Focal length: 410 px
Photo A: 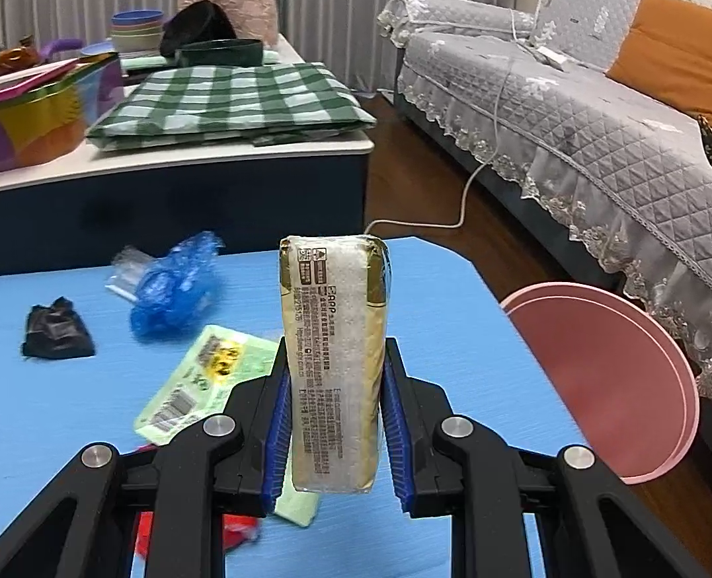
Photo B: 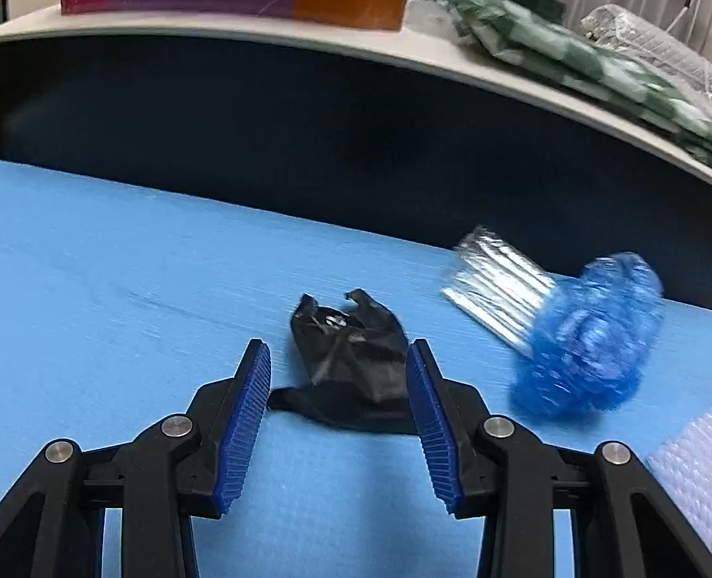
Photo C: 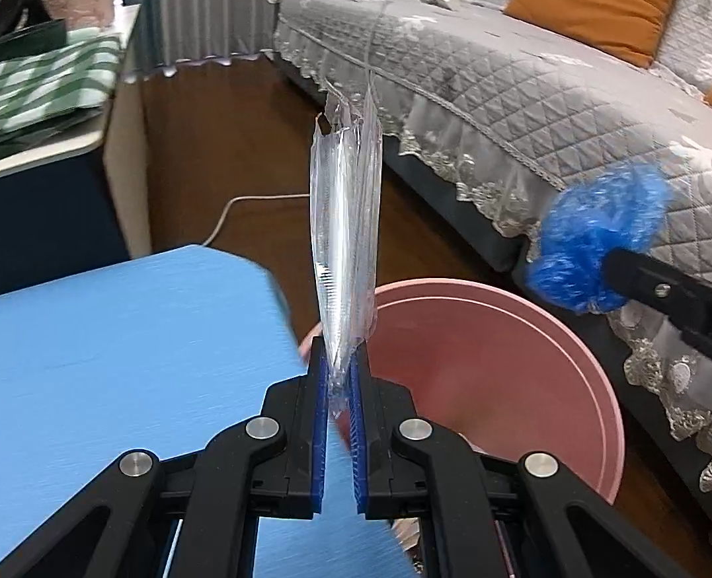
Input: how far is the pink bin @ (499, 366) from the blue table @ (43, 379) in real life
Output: 0.367 m
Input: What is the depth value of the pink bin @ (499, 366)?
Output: 0.363 m
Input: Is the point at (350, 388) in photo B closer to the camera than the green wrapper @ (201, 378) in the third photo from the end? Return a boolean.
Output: true
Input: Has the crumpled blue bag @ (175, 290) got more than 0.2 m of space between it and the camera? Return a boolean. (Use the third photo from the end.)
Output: true
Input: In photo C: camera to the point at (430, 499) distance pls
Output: 0.065 m
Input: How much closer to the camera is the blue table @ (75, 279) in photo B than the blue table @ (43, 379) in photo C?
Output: 0.030 m
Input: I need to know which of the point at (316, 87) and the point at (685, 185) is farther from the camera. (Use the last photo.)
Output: the point at (316, 87)
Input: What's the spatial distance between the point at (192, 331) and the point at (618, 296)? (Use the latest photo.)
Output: 0.233 m
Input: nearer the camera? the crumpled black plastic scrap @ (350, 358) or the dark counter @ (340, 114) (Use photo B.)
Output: the crumpled black plastic scrap
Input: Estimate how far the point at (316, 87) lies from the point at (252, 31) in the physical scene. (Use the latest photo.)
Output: 0.978 m
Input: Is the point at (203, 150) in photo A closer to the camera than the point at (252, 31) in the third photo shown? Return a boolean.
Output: true
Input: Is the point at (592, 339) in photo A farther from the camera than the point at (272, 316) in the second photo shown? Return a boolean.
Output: true
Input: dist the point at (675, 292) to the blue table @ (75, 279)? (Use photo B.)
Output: 0.376 m
